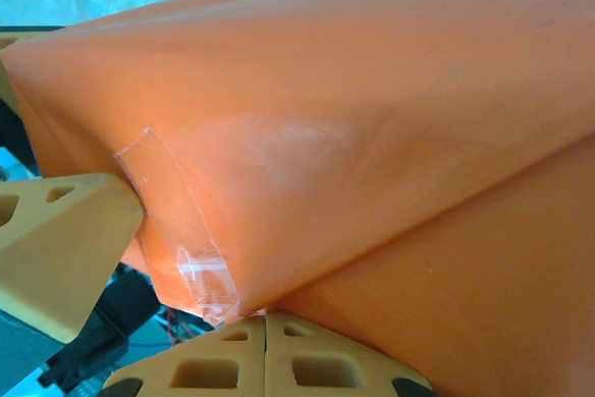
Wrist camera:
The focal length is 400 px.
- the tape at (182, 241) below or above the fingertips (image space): above
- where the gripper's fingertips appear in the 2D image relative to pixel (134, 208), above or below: below
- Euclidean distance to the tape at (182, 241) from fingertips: 1 inch
